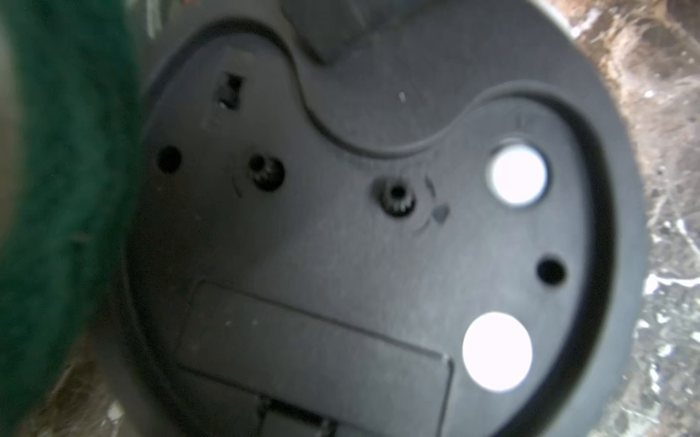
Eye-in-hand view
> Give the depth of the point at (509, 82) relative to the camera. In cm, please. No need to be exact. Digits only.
7
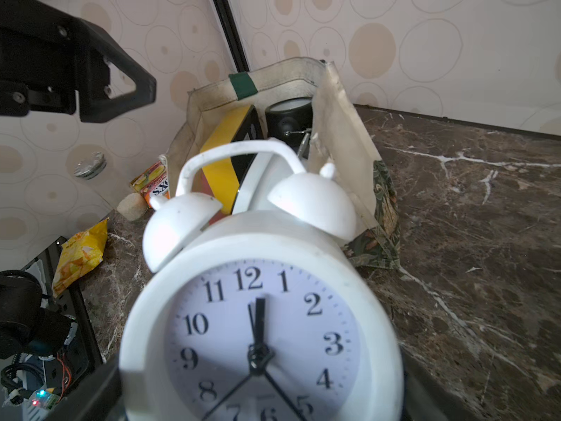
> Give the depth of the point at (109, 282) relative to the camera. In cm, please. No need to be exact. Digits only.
45
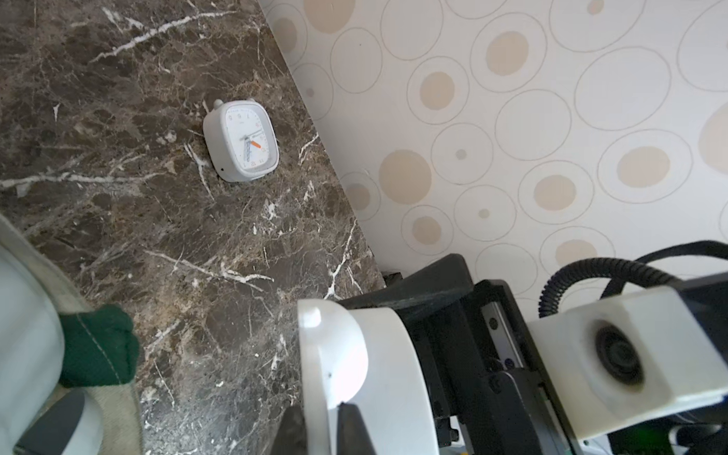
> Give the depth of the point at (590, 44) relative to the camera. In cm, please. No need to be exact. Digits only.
53
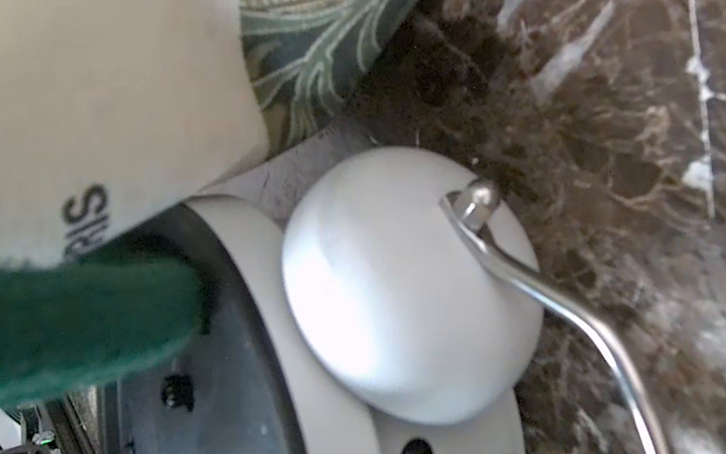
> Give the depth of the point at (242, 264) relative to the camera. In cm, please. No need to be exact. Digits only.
11
